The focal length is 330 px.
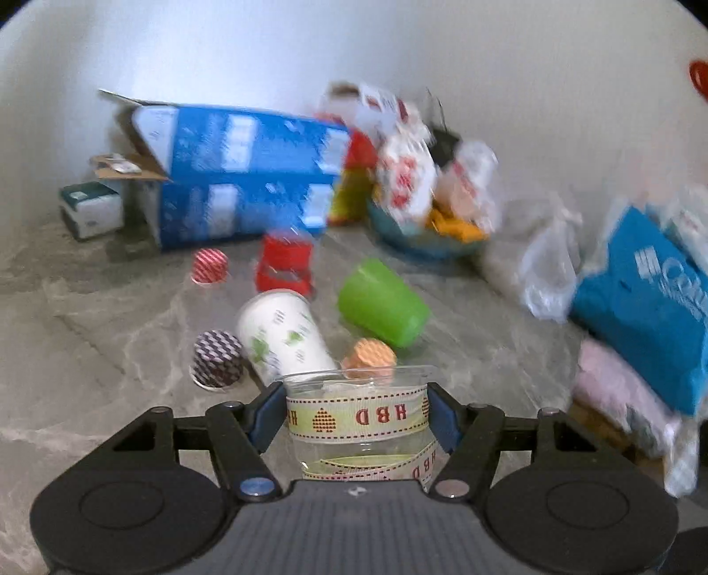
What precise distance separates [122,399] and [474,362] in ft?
1.208

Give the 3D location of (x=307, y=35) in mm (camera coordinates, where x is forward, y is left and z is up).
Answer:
(570, 109, 663)

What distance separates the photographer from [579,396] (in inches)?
20.59

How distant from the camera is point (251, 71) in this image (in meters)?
0.555

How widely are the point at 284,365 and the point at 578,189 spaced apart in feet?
3.002

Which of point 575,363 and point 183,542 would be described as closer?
point 183,542

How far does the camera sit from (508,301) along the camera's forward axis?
557 mm

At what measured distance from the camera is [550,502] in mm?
48

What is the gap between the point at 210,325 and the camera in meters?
0.315

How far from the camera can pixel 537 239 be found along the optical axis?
0.569m

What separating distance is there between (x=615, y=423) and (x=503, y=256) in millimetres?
421

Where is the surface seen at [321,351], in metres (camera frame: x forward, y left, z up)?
(0.245, 0.024, -0.028)

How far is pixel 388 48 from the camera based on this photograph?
2.418ft

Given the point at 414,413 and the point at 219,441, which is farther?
the point at 414,413

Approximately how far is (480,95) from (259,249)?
0.862 meters

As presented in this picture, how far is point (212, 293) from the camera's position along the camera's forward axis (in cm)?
36.1

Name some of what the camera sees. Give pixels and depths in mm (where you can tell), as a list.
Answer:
- clear plastic cup [359,423]
- white paper cup [283,336]: 240 mm
- snack bowl [425,239]: 548 mm
- green cup [383,308]: 336 mm
- red container [286,266]: 361 mm
- marble table [80,398]: 192 mm

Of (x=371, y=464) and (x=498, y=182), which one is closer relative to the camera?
(x=371, y=464)
